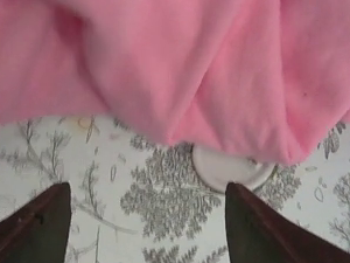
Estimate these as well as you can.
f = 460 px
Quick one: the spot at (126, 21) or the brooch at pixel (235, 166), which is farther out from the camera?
The brooch at pixel (235, 166)
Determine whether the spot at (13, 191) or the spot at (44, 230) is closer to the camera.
The spot at (44, 230)
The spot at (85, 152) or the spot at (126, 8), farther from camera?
The spot at (85, 152)
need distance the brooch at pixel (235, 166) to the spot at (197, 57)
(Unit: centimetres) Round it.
6 cm
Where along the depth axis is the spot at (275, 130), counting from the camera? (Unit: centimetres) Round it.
20 cm
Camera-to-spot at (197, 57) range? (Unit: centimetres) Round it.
20 cm
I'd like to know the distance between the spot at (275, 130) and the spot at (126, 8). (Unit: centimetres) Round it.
8 cm
